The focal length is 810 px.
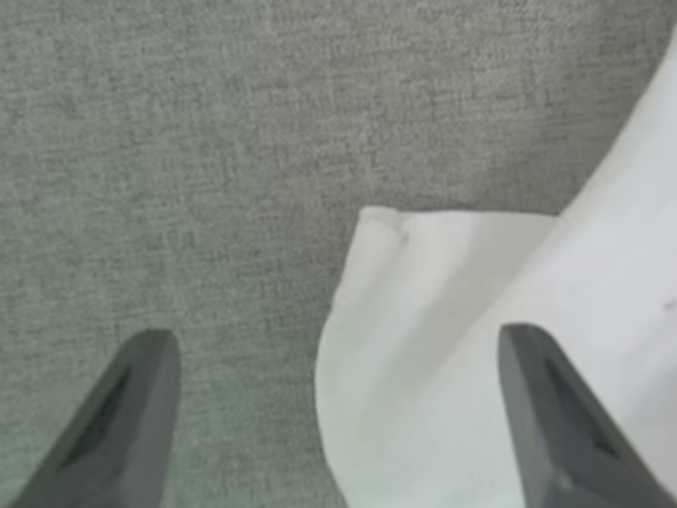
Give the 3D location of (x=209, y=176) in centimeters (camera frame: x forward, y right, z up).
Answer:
(14.5, -2.3, 1.4)

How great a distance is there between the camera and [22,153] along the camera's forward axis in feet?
0.472

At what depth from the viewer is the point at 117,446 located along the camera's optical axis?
80mm

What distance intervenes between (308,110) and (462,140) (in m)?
0.028

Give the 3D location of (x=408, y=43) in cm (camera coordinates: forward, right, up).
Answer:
(14.4, 1.3, 3.8)

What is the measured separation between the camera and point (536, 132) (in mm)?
145

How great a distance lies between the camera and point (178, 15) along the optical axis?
5.65 inches

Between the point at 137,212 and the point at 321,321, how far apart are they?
0.126 feet

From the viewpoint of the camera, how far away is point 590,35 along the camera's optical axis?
14.4 centimetres

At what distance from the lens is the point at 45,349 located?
5.72 inches

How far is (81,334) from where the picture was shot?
0.145 m

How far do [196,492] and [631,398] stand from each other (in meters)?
0.078

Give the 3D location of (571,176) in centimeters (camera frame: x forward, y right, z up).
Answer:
(14.5, 4.2, 1.4)

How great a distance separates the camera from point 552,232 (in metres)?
0.127

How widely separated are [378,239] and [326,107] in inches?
1.05

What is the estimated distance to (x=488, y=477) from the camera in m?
0.129

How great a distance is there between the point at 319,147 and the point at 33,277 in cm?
5.6
